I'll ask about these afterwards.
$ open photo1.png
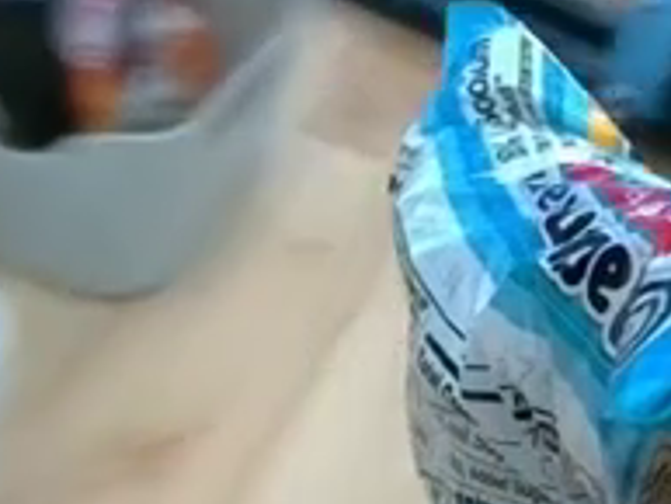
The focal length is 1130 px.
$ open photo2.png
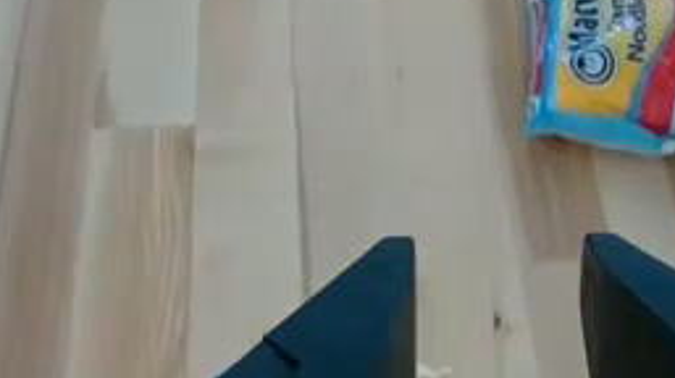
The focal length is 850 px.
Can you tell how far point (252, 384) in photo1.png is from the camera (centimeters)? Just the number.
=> 42.5
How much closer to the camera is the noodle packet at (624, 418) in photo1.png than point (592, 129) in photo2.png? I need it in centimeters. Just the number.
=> 27.3
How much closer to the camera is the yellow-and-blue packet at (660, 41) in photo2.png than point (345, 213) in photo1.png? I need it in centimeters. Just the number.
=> 13.4
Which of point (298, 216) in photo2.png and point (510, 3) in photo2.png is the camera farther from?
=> point (510, 3) in photo2.png
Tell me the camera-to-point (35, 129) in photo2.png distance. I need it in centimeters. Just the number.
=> 37.9
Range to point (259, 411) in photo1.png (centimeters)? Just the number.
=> 41.6
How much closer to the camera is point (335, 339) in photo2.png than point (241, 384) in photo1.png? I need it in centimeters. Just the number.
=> 34.7
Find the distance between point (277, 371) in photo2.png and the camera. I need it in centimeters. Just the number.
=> 7.1
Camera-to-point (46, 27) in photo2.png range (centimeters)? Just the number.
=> 40.4
